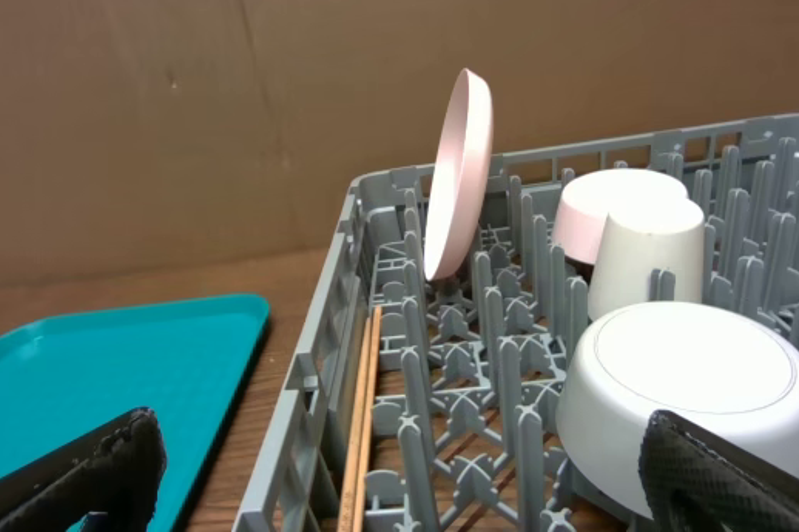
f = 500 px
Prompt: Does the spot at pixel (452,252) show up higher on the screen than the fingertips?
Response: yes

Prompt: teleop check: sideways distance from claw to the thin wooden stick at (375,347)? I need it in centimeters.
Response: left 2 cm

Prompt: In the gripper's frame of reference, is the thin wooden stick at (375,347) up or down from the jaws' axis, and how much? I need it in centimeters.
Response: down 16 cm

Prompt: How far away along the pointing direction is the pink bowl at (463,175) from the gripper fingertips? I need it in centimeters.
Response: around 27 cm

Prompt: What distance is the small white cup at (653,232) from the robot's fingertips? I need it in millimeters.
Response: around 266 mm

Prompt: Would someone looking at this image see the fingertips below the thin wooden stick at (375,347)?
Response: yes

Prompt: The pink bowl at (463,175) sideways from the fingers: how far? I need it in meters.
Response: right 0.04 m

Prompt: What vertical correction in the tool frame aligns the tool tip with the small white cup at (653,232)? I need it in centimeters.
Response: down 4 cm

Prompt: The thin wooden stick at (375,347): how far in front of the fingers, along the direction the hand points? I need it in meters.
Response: around 0.25 m

